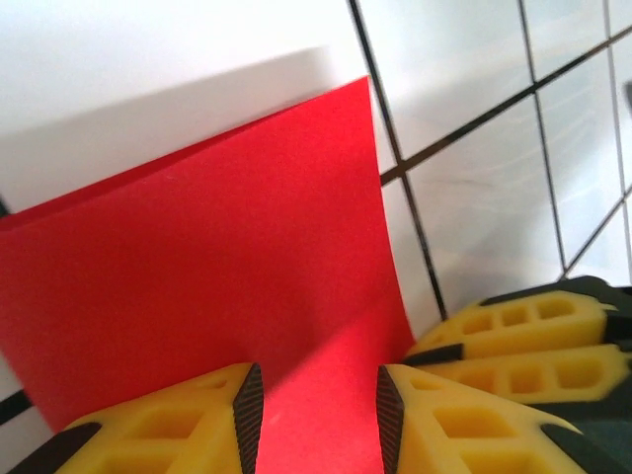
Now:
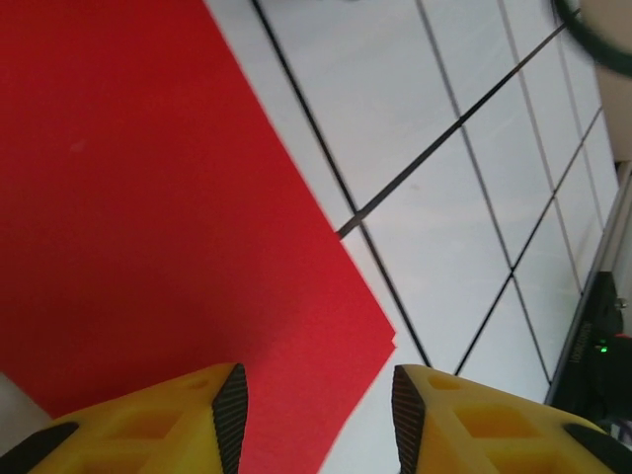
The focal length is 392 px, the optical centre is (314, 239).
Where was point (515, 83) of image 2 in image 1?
[619, 215]
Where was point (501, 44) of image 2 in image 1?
[611, 180]
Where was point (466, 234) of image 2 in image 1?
hidden
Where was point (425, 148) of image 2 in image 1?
hidden
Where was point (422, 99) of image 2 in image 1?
[535, 262]
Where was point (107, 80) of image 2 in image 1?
[298, 334]
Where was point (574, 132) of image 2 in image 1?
out of view
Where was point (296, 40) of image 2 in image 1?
[443, 243]
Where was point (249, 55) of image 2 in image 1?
[404, 272]
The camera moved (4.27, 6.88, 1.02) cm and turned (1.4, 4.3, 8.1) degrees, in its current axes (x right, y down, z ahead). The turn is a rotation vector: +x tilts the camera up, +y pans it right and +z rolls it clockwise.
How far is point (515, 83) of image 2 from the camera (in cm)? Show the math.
Same point in image 1: (619, 215)
Lens distortion: small
Without the rotation = (619, 215) rotated by (-1.4, -4.3, -8.1) degrees = (568, 187)
Disparity in y = 187 - 83 = 104 px
Pixels from centre = 187 - 239 = -52 px
Depth = (focal length · move down - pixels from centre · move ahead) / disparity = (392 · 6.88 - (-52) · 1.02) / 104 = (2696.96 - (-53.04)) / 104 = 2750 / 104 = 26.4 cm
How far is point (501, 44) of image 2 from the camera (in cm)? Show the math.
Same point in image 1: (611, 180)
Lens distortion: small
Without the rotation = (611, 180) rotated by (-1.4, -4.3, -8.1) degrees = (556, 156)
Disparity in y = 156 - 44 = 112 px
Pixels from centre = 156 - 239 = -83 px
Depth = (focal length · move down - pixels from centre · move ahead) / disparity = (392 · 6.88 - (-83) · 1.02) / 112 = (2696.96 - (-84.66)) / 112 = 2781.62 / 112 = 24.8 cm
